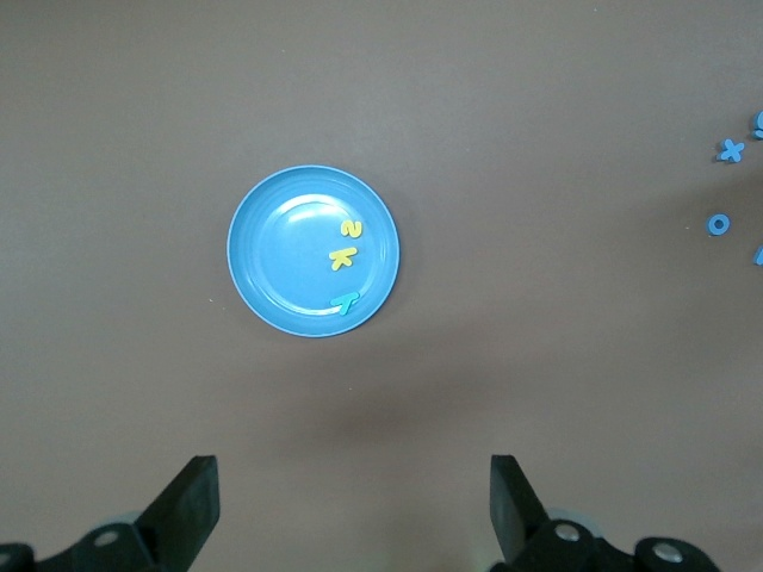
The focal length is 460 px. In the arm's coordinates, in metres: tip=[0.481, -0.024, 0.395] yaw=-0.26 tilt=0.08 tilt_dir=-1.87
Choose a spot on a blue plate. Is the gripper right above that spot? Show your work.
Blue plate: pixel (314, 244)
Spot straight below the gripper: (377, 289)
Error right in the picture ≈ -0.074 m
Error up in the picture ≈ 0.053 m
Picture right, in the arm's axes = (cos(yaw), sin(yaw)) = (cos(-0.26), sin(-0.26)) = (0.966, -0.257)
Picture up, in the arm's axes = (-sin(yaw), cos(yaw)) = (0.257, 0.966)
Move = error right × picture right + error up × picture up = -0.074 × (0.966, -0.257) + 0.053 × (0.257, 0.966) = (-0.058, 0.070) m
Goal = tip + move = (0.481, -0.024) + (-0.058, 0.070) = (0.423, 0.046) m
Length of the move = √((-0.058)² + 0.070²) = 0.091 m
Lined up (within 0.02 m)? 0.091 ≥ 0.02, so no
